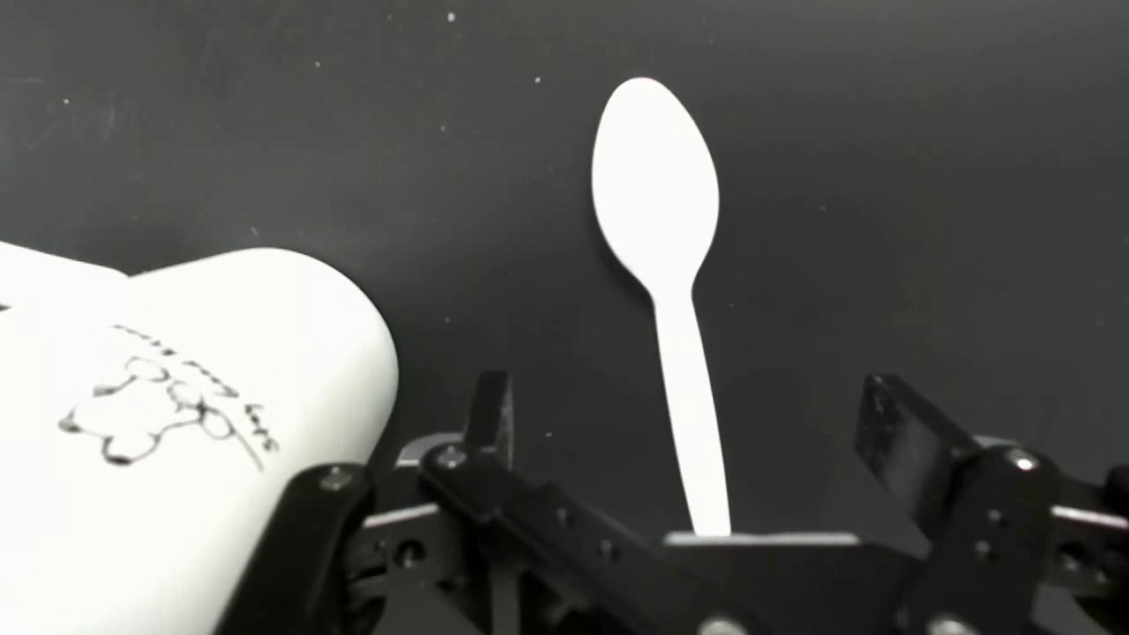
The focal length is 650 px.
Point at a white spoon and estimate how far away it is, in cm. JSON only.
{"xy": [653, 164], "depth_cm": 16.8}
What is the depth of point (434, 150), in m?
0.171
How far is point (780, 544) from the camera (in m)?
0.096
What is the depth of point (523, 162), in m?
0.171
